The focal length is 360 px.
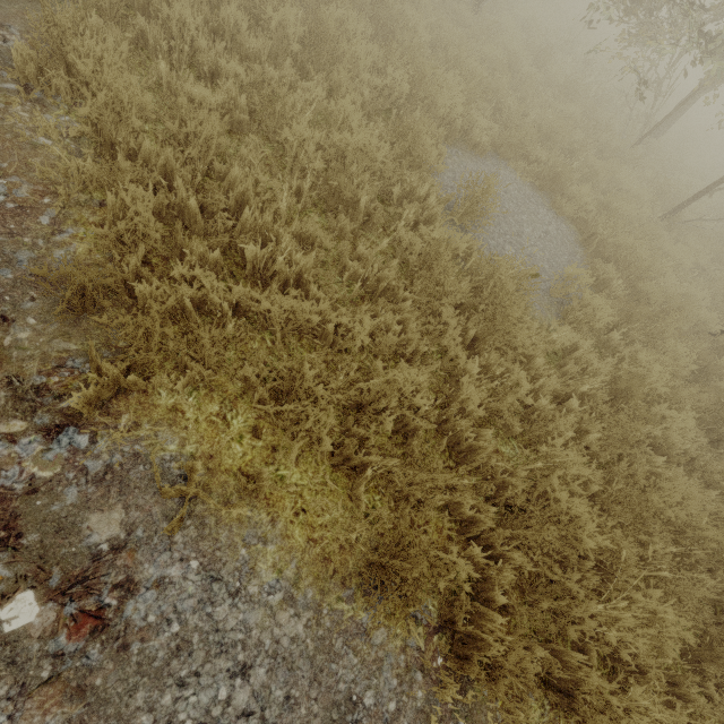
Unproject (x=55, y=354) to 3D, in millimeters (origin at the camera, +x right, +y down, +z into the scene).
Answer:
(-1930, -46, 2283)

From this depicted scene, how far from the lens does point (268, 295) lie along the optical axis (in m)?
2.77

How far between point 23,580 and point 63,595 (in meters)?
0.20

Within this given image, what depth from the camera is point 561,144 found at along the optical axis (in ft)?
24.2

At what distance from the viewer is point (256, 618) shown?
2.16 metres

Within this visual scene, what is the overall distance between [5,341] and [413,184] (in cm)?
410

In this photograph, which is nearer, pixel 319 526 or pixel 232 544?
pixel 232 544

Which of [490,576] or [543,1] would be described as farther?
[543,1]

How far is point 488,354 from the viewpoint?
3.71 metres

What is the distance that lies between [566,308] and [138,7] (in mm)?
6236

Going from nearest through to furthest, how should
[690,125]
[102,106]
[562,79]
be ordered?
[102,106] → [562,79] → [690,125]

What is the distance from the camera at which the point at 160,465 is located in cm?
228

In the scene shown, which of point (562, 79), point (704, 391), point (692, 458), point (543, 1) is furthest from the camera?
point (543, 1)

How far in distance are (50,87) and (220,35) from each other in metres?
2.02

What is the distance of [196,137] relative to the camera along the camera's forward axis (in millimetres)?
3363

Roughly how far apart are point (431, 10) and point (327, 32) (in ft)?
17.3

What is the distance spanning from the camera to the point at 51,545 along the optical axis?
75.1 inches

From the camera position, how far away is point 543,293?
538 cm

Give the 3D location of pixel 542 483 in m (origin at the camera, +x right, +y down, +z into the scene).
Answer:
(1.61, 1.08, 3.22)

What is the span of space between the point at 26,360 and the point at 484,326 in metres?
3.77

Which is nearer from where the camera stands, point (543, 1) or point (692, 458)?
point (692, 458)

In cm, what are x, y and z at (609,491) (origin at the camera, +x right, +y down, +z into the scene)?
(239, 125, 350)

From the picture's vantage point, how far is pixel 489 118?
682cm
